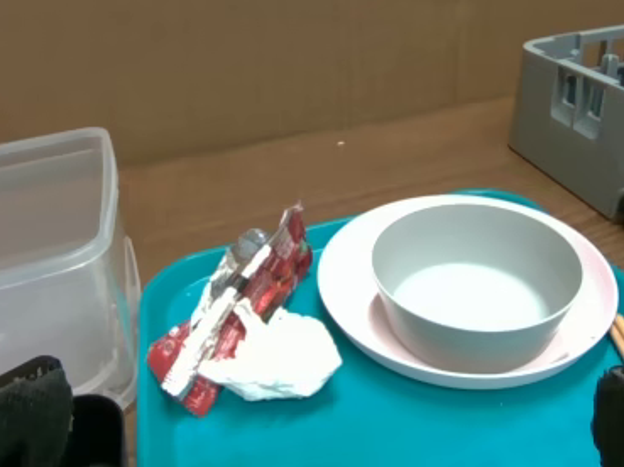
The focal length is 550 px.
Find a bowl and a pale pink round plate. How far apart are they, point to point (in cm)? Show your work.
Bowl: at (477, 266), depth ≈ 37.6 cm
Pale pink round plate: at (345, 278), depth ≈ 36.7 cm
Difference across the image ≈ 9.1 cm
Depth difference = 37.6 - 36.7 = 0.9 cm
Total distance = sqrt(difference across the image^2 + depth difference^2) = sqrt(9.1^2 + 0.9^2) = 9.1 cm
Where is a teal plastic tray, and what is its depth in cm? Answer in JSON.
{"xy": [388, 435], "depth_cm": 27.9}
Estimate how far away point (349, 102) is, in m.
0.635
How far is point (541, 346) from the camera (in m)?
0.285
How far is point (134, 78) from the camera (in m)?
0.564
